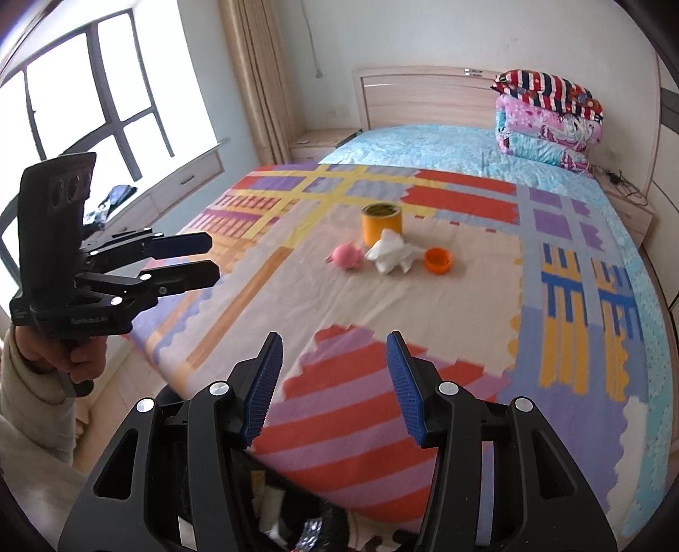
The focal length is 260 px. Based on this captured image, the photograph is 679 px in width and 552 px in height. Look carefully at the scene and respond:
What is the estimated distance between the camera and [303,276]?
30.3 centimetres

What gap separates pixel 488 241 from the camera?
0.282 metres

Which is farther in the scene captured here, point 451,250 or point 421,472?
point 451,250

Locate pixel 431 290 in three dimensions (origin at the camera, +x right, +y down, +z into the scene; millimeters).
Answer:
(94, 13, 252)

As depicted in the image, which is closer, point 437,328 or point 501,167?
point 437,328

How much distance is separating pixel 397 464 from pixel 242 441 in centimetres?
14.2

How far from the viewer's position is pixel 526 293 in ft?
0.724

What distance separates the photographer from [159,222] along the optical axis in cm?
125.9

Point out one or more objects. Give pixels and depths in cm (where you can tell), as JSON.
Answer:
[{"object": "window", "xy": [85, 85]}, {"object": "can", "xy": [381, 224], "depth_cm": 27.8}, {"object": "black trash bin", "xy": [293, 510]}, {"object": "tissue", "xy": [393, 252], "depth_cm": 26.9}, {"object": "cap", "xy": [438, 260], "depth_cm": 27.1}]

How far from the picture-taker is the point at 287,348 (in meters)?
0.239

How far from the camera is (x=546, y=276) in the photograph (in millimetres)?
226

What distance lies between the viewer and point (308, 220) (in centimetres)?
38.5

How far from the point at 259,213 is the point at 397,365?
40.0cm

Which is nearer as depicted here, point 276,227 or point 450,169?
point 276,227

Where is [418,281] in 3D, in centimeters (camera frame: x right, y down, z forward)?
(8.3, 0.5, 26.3)

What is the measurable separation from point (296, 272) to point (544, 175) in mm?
1275

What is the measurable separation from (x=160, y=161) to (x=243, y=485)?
232.9cm

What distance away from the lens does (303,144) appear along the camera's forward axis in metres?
1.822
